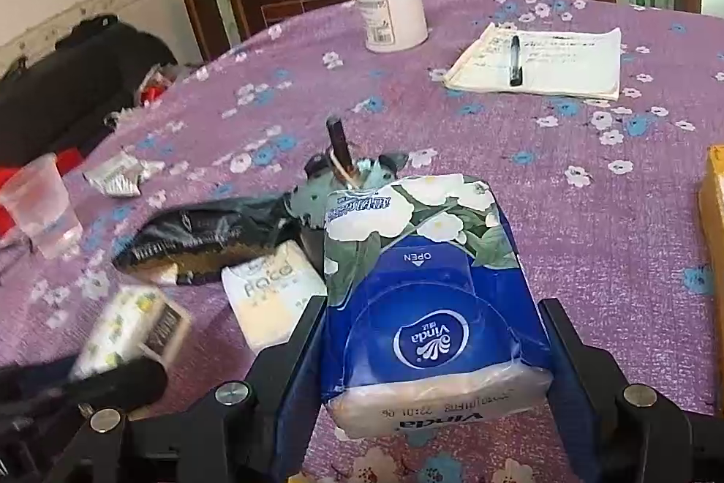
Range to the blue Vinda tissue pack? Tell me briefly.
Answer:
The z-distance from the camera to the blue Vinda tissue pack is 4.0 inches.
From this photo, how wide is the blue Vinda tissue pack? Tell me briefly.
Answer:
The real width of the blue Vinda tissue pack is roughly 2.0 inches.
